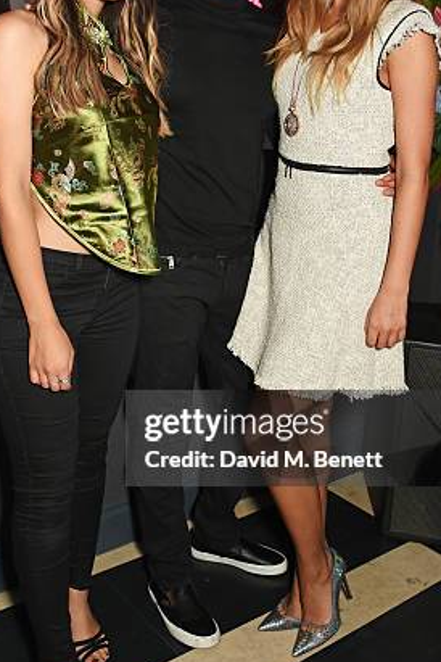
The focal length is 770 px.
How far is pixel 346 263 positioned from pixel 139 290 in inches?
18.1

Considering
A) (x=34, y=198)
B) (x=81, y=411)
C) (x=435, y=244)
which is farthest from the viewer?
(x=435, y=244)

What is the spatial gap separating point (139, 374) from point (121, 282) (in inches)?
15.7

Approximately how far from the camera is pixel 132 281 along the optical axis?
1643 mm

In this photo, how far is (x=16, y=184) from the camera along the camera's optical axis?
4.41ft

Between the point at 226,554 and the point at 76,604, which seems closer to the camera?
the point at 76,604

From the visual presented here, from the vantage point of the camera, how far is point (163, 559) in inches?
83.4

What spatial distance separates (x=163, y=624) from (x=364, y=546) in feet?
2.38

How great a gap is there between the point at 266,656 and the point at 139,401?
72 centimetres

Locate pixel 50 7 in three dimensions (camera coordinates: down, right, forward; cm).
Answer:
(-58, -31, 135)

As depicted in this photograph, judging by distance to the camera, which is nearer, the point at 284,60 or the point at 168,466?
the point at 284,60

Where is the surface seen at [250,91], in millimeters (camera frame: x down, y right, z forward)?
(-561, 70, 1778)

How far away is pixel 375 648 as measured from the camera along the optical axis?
2.09 meters

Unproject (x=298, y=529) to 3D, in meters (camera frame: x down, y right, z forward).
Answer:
(0.50, 0.20, 2.01)

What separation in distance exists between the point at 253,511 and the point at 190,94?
1500 mm

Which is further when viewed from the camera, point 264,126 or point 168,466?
point 168,466

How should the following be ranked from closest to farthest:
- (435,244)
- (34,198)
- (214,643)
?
(34,198) < (214,643) < (435,244)

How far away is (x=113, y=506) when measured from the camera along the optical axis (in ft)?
8.01

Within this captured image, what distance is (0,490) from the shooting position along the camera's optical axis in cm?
219

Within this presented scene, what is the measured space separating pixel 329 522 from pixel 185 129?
1482 millimetres

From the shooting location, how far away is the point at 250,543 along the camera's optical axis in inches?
95.9

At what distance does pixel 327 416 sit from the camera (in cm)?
200

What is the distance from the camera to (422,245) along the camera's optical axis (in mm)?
2949
